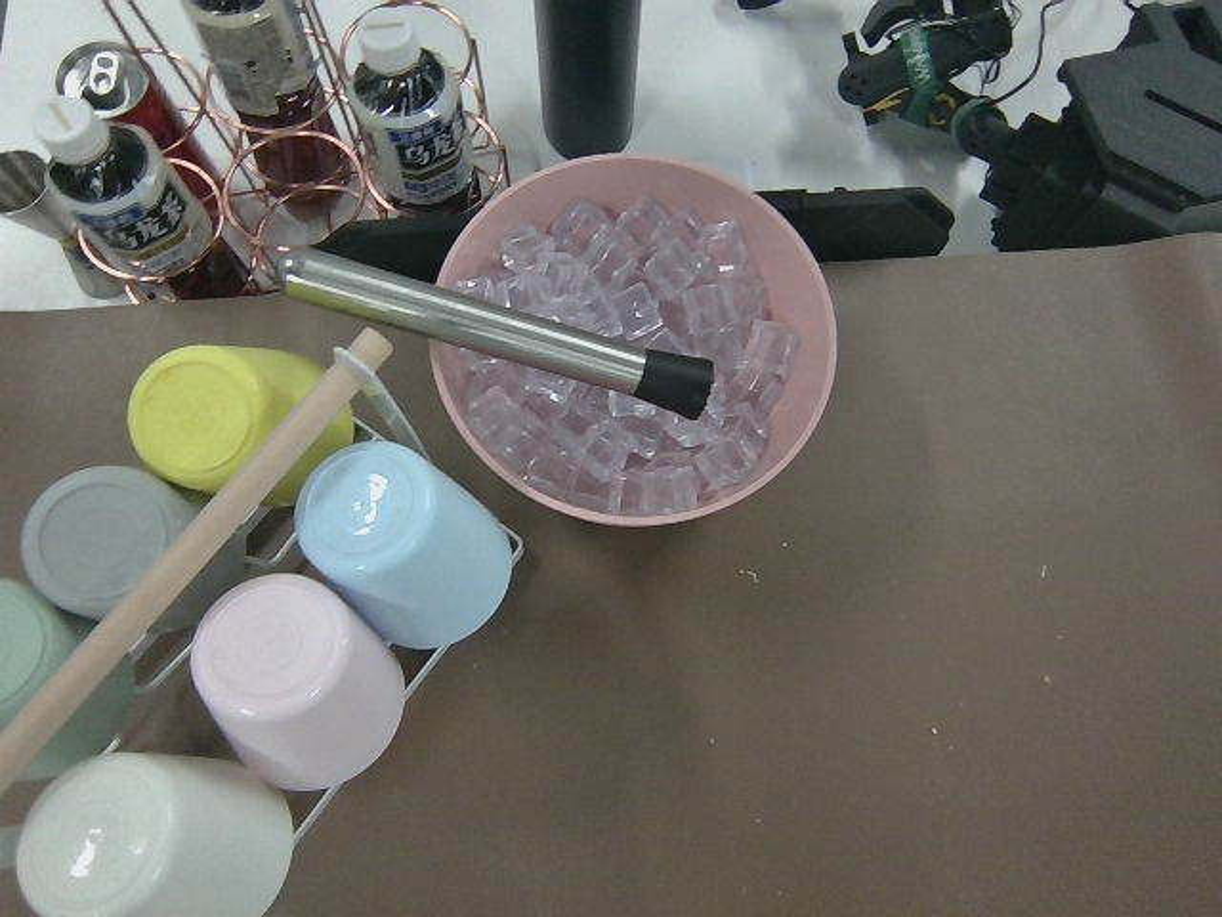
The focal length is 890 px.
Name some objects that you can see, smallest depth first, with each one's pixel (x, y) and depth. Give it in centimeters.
- white cup: [115, 833]; 30.0 cm
- wooden stick: [105, 646]; 30.8 cm
- white cup: [308, 696]; 31.7 cm
- green cup: [37, 637]; 32.5 cm
- gray cup: [92, 535]; 33.2 cm
- light blue cup: [411, 551]; 33.5 cm
- yellow cup: [197, 413]; 34.7 cm
- metal muddler: [682, 384]; 43.3 cm
- pink bowl: [797, 289]; 46.4 cm
- plastic bottle: [113, 178]; 46.7 cm
- white wire cup rack: [159, 660]; 47.2 cm
- clear ice cube: [524, 245]; 47.4 cm
- clear ice cube: [674, 264]; 48.0 cm
- clear ice cube: [579, 222]; 48.0 cm
- plastic bottle: [407, 104]; 48.7 cm
- plastic bottle: [260, 52]; 52.7 cm
- metal muddler: [25, 199]; 56.5 cm
- white wire cup rack: [260, 218]; 65.1 cm

